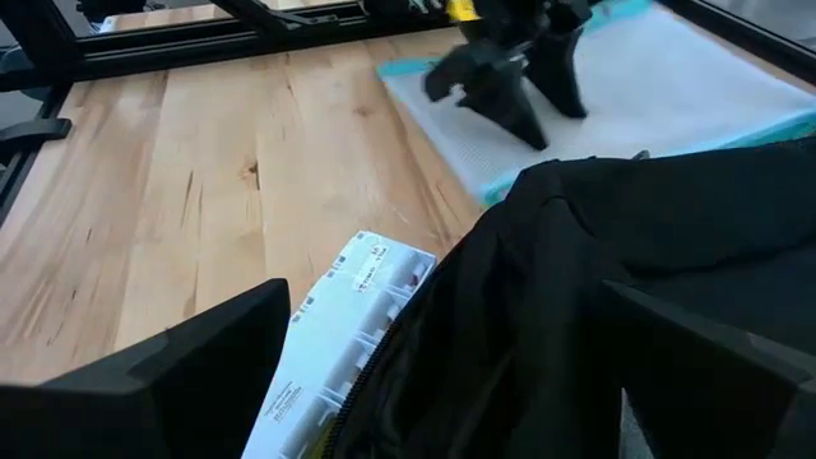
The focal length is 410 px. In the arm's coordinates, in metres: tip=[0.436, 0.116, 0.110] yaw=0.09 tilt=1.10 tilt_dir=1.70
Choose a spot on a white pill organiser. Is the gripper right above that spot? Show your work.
White pill organiser: pixel (287, 425)
Going straight down, the gripper lands at: (445, 437)
Offset right in the picture ≈ -0.070 m
Offset up in the picture ≈ -0.002 m
Picture right, in the arm's axes = (cos(yaw), sin(yaw)) = (cos(0.09), sin(0.09)) = (0.996, 0.090)
Picture up, in the arm's axes = (-sin(yaw), cos(yaw)) = (-0.090, 0.996)
Move = offset right × picture right + offset up × picture up = -0.070 × (0.996, 0.090) + (-0.002) × (-0.090, 0.996) = (-0.070, -0.008) m
New position = tip + move = (0.436, 0.116) + (-0.070, -0.008) = (0.366, 0.108) m
Length of the move = √((-0.070)² + (-0.008)²) = 0.070 m
Lined up (within 0.02 m)? 0.070 ≥ 0.02, so no
